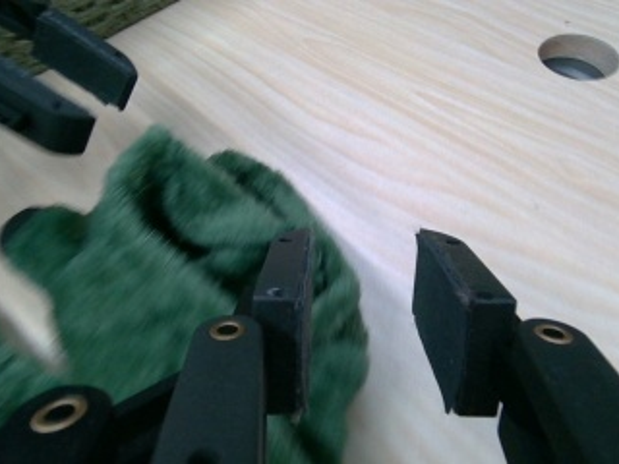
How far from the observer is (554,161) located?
22.8 cm

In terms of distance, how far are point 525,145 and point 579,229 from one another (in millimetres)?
59

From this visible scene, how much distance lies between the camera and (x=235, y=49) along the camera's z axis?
315mm

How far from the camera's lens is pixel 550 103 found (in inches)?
9.92

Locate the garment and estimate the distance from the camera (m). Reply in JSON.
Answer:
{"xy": [155, 252], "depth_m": 0.146}

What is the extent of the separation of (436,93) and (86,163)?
0.742ft

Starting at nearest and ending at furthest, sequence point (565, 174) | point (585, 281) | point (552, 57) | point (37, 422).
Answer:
point (37, 422), point (585, 281), point (565, 174), point (552, 57)

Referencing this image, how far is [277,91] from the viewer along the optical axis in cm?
28.4

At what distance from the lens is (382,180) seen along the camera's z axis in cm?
23.4

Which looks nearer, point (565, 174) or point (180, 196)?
point (180, 196)

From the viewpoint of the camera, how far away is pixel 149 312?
0.139 m

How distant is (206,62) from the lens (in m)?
0.310

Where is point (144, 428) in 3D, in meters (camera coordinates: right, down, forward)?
(-0.024, 0.029, 0.062)

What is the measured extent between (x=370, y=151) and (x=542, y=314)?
4.91 inches

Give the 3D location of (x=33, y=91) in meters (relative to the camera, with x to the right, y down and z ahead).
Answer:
(-0.099, -0.051, 0.154)

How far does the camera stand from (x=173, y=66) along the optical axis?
0.311 m

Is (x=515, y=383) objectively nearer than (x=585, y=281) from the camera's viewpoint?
Yes

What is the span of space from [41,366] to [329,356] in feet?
0.459
